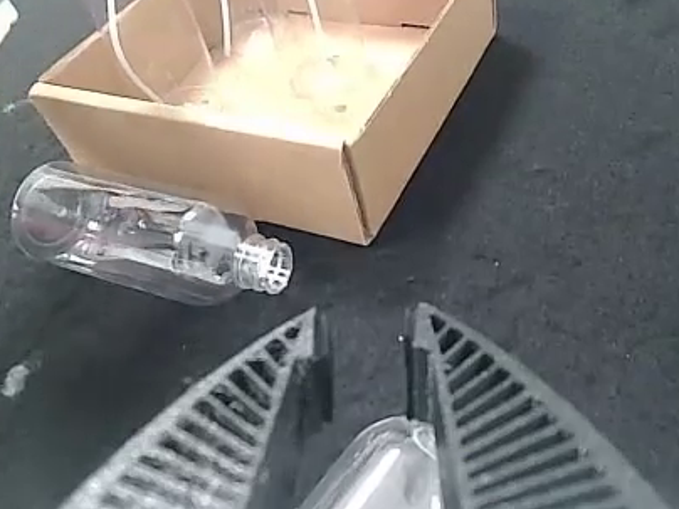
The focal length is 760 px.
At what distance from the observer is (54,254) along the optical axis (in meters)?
0.289

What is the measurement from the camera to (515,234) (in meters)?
0.267

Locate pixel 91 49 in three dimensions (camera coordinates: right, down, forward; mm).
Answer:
(-103, -86, 324)

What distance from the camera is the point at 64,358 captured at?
27.7cm

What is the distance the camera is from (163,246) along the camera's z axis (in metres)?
0.270

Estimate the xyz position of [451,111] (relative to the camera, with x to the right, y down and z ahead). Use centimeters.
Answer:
(4.7, -6.1, 31.8)

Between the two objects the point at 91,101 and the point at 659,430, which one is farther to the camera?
the point at 91,101

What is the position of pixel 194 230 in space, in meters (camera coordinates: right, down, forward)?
(-0.049, -0.008, 0.265)

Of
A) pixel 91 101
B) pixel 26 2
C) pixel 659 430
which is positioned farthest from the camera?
pixel 26 2

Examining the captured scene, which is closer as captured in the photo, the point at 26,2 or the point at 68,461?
the point at 68,461

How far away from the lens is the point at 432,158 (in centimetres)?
30.1

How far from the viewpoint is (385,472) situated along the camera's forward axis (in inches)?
8.42

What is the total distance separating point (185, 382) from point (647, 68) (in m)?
0.223

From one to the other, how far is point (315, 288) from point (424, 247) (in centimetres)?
4.2

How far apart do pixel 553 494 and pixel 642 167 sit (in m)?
0.205

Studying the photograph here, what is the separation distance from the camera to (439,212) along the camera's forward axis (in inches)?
11.09

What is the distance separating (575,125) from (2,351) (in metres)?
0.231

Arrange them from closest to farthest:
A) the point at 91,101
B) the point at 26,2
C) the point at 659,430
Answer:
the point at 659,430
the point at 91,101
the point at 26,2

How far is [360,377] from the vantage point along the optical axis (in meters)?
0.243

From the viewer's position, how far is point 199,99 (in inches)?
14.15

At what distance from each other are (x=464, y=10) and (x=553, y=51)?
5.4 cm

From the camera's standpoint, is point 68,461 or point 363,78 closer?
point 68,461

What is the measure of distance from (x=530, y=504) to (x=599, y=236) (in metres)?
0.178
